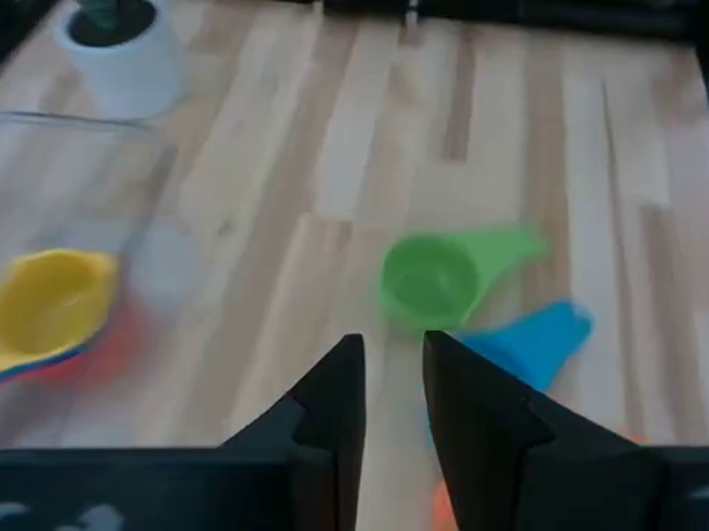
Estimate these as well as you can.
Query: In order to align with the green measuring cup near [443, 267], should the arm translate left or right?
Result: Right
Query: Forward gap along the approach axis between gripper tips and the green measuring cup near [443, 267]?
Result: ~0.249 meters
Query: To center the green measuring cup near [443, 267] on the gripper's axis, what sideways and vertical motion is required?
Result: 0.062 meters right, then 0.067 meters down
